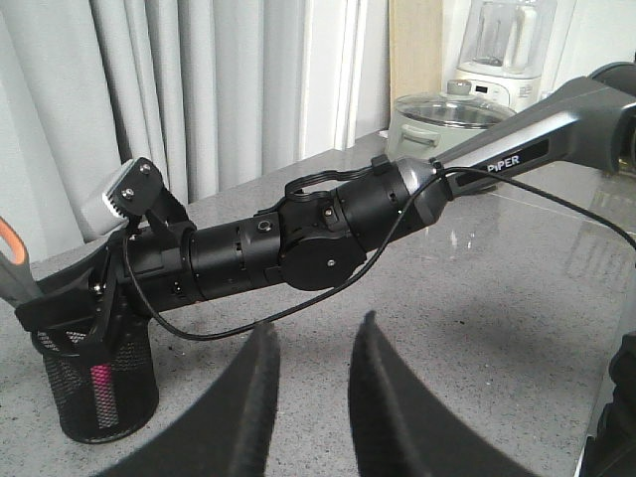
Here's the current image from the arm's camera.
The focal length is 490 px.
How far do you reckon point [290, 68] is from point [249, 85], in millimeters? about 120 mm
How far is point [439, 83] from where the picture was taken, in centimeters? about 141.8 cm
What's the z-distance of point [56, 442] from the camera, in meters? about 0.405 m
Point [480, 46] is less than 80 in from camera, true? yes
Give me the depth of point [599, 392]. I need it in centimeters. about 50.2 cm
